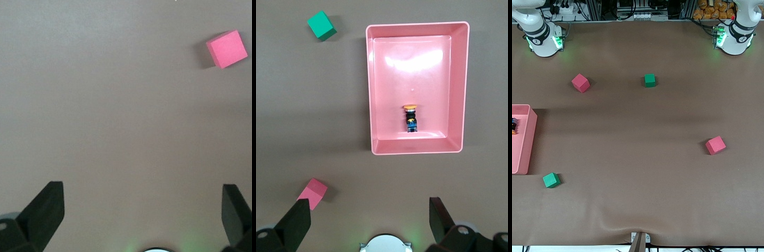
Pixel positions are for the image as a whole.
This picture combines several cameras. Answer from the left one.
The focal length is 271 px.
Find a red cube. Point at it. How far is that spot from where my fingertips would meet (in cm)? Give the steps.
Where the fingertips would meet: pixel (143, 198), depth ≈ 16.4 cm
Red cube: pixel (227, 48), depth ≈ 54.8 cm
Forward = object depth - fingertip depth = 54.8 - 16.4 = 38.4 cm
Right of the fingertips ≈ 14.7 cm
Down from the fingertips ≈ -16.1 cm
Straight-line distance = sqrt(forward^2 + right^2 + down^2) = sqrt(38.4^2 + 14.7^2 + (-16.1)^2) = 44.2 cm
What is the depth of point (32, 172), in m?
0.685
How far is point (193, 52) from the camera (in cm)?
61.0
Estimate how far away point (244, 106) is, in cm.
63.5
